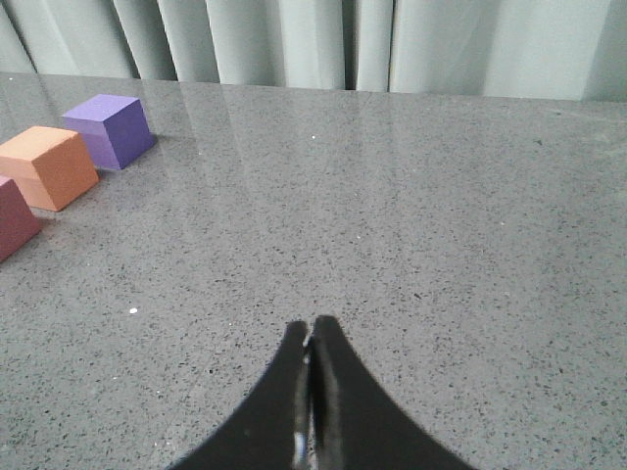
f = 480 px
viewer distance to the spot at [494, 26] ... 0.578 m.
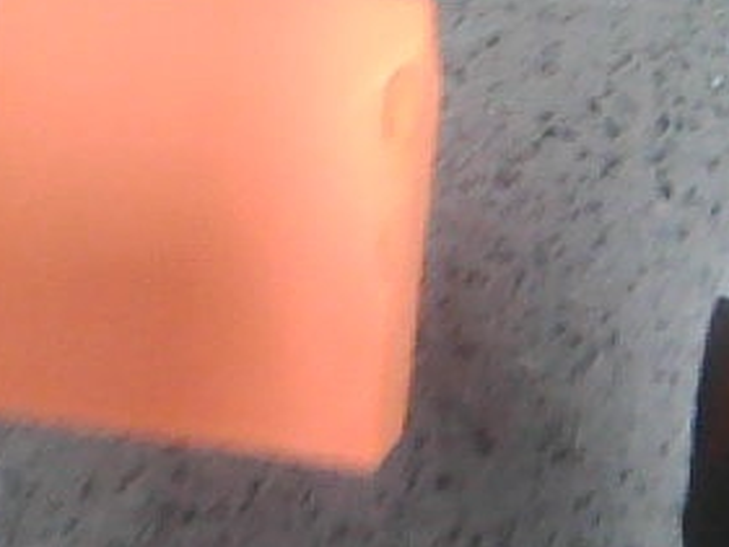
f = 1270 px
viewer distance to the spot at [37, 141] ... 0.167 m.
